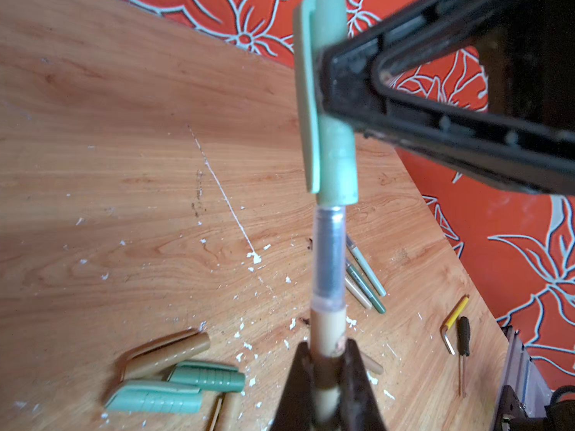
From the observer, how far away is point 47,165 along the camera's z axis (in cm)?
23.6

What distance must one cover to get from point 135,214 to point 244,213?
4.17 inches

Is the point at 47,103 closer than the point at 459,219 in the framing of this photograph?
Yes

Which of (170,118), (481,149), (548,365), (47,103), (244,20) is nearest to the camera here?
(481,149)

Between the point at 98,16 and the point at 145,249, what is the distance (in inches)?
11.20

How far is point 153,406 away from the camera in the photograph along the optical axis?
19.2 centimetres

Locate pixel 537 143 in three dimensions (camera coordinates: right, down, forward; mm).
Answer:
(59, -16, 53)

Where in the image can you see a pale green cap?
[336, 161]

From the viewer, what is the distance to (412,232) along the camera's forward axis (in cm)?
53.4

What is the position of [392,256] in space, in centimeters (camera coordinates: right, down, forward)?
(18.9, 6.8, 44.8)

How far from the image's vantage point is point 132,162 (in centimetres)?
27.4

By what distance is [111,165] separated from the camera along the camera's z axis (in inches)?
10.30

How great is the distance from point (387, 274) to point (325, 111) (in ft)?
1.31

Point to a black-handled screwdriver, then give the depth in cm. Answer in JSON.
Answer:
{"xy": [463, 336], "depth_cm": 43.6}

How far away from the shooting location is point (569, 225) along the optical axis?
19.76 inches

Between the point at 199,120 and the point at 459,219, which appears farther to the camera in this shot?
the point at 459,219

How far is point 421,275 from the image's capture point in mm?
474

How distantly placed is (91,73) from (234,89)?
178mm

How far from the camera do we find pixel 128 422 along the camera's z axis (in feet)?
0.62
